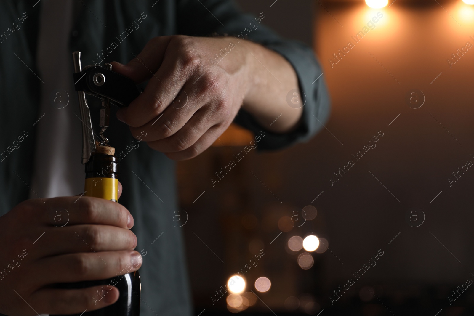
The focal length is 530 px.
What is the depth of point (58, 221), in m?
0.476
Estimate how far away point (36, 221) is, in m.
0.485
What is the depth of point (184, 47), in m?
0.510
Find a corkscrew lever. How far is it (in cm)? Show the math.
Pixel: (103, 91)
Endpoints: (85, 163), (105, 64)
Apparent size = √((105 − 85)² + (163 − 64)²) = 101 px
Actual size ≈ 9.0 cm
Distance = focal length × actual size ÷ apparent size = 530 × 9.0 ÷ 101 = 47.2 cm
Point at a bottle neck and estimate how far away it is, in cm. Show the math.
Pixel: (102, 166)
Endpoints: (85, 167), (118, 165)
Apparent size = √((118 − 85)² + (167 − 165)²) = 33 px
Actual size ≈ 2.9 cm
Distance = focal length × actual size ÷ apparent size = 530 × 2.9 ÷ 33 = 46.6 cm
